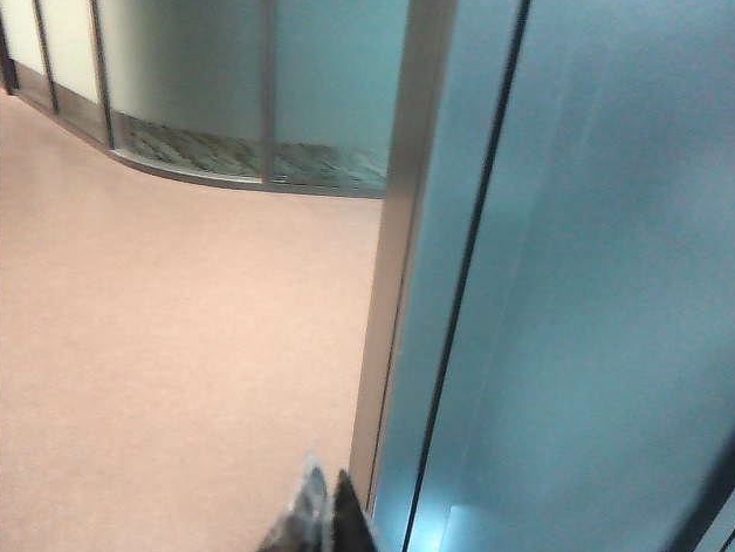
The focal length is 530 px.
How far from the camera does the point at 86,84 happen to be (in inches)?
104.81

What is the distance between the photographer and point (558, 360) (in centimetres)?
28.2

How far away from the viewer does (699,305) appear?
282 millimetres

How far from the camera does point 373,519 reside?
32.2 centimetres

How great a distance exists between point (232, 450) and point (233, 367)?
28.7 centimetres

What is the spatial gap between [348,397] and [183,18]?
1.845m

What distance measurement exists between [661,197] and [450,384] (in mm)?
136

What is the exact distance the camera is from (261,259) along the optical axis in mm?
1978

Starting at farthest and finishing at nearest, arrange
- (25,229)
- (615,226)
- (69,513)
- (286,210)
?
(286,210) > (25,229) > (69,513) > (615,226)

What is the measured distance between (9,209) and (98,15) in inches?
37.62

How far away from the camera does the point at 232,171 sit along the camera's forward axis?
8.629 feet

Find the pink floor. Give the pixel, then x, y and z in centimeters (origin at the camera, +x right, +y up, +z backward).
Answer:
(170, 349), at (-54.4, -20.4, -148.2)

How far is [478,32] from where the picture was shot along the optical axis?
194 millimetres

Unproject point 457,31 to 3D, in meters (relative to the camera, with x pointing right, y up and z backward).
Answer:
(0.032, 0.088, -0.192)

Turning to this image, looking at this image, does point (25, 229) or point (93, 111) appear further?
point (93, 111)

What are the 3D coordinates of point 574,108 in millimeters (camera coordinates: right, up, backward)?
(85, 68, -217)

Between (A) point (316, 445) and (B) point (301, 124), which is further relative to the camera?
(B) point (301, 124)

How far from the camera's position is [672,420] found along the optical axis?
0.317 metres
